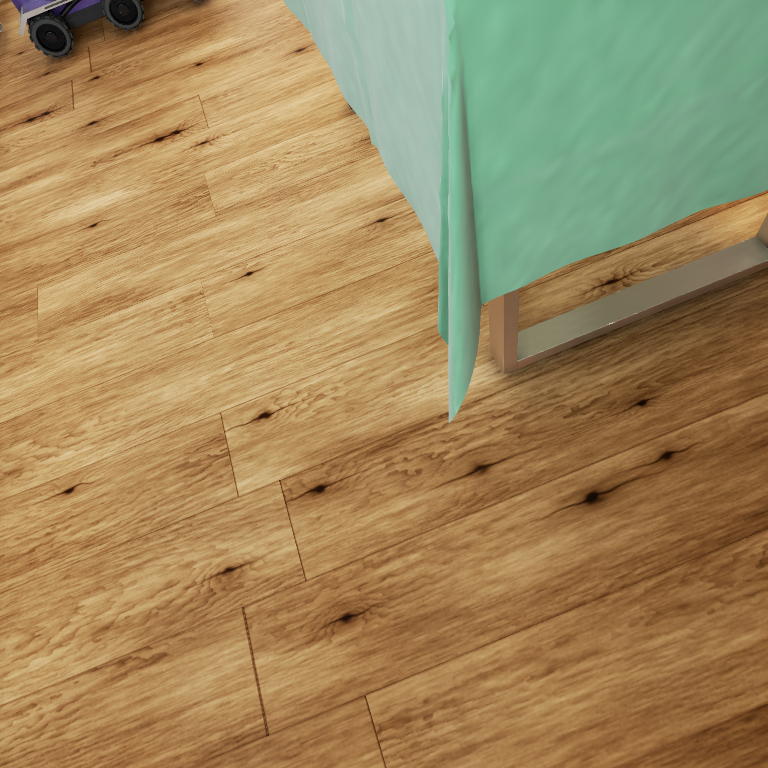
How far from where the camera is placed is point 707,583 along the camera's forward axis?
32.68 inches

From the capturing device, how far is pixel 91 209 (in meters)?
1.56

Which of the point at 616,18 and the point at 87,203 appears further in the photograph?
the point at 87,203

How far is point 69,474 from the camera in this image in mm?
1133

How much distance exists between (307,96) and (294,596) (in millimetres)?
1383

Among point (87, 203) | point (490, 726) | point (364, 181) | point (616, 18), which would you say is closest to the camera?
point (616, 18)

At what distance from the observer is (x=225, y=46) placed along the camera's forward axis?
73.63 inches

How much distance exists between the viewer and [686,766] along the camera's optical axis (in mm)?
730

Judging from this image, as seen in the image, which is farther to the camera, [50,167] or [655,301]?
[50,167]

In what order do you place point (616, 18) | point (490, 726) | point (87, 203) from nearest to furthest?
point (616, 18), point (490, 726), point (87, 203)

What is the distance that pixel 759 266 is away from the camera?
1.06 m

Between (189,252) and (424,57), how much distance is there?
43.30 inches

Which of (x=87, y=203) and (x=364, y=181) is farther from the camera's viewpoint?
(x=87, y=203)

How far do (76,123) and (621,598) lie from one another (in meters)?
2.00

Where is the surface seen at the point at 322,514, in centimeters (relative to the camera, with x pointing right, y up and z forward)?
(-10.8, -22.9, 99.3)

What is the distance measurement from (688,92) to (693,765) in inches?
31.23

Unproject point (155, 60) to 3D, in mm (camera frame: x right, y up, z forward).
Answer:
(-773, 1094, 1909)

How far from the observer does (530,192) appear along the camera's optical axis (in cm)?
49.2

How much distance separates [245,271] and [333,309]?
0.862 ft

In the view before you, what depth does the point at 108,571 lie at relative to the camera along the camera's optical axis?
1013 millimetres

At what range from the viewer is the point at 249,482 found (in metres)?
1.05

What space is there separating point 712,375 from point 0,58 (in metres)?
2.62

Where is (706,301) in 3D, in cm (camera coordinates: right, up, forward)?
(60.8, 15.5, 106.4)
